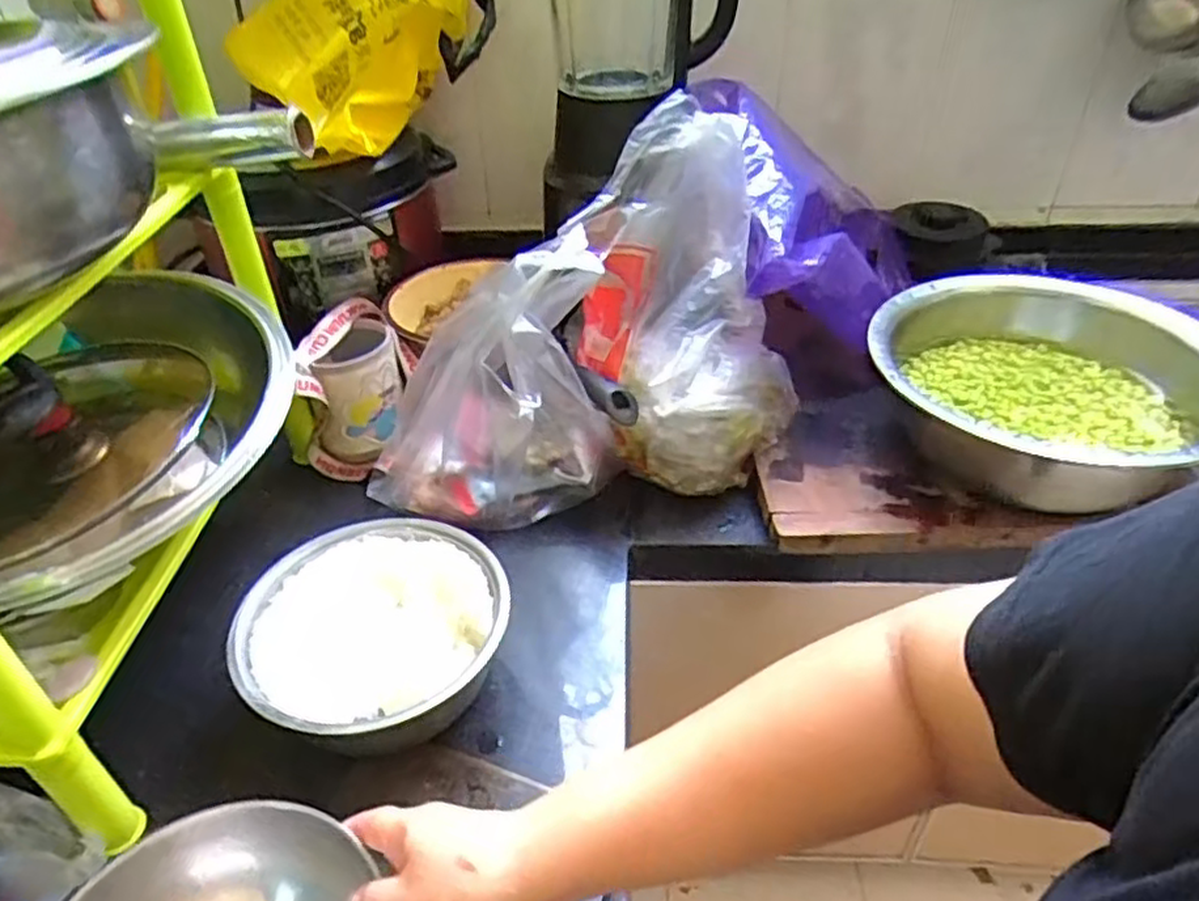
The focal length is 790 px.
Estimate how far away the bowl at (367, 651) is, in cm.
56.6
